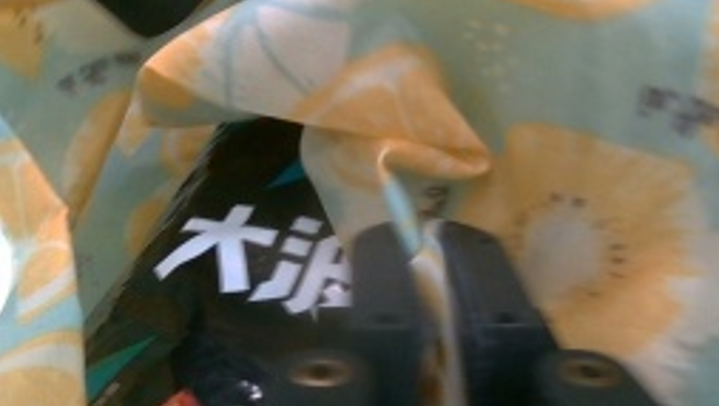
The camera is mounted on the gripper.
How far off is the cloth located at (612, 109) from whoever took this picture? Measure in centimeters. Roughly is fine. 11 centimeters.
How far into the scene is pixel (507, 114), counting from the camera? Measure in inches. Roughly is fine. 5 inches.
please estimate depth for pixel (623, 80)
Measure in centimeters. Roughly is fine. 11 centimeters.
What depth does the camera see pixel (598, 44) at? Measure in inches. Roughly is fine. 4 inches.
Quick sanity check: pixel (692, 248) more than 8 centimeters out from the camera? Yes.
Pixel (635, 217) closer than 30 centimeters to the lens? Yes.
